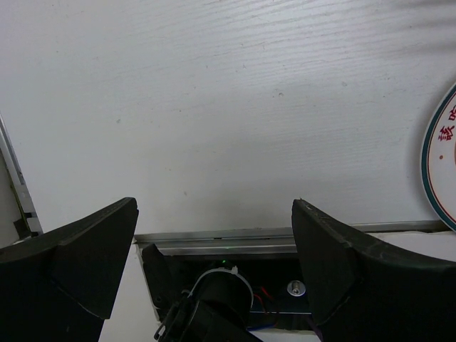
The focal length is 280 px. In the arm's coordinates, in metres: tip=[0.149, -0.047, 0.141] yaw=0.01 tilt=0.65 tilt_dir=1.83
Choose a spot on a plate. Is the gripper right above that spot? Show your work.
Plate: at (439, 144)
Spot straight below the gripper: (243, 156)
Gap right in the image ≈ 0.162 m
Gap up in the image ≈ 0.018 m
Image right, in the arm's axes = (cos(yaw), sin(yaw)) = (cos(0.01), sin(0.01)) = (1.000, 0.010)
Image up, in the arm's axes = (-sin(yaw), cos(yaw)) = (-0.010, 1.000)
Move = gap right · image right + gap up · image up = 0.162 · (1.000, 0.010) + 0.018 · (-0.010, 1.000) = (0.162, 0.020) m
Goal = tip + move = (0.149, -0.047) + (0.162, 0.020) = (0.311, -0.027) m
Distance to move = √(0.162² + 0.020²) = 0.163 m
Lined up (within 0.02 m)? 0.163 ≥ 0.02, so no
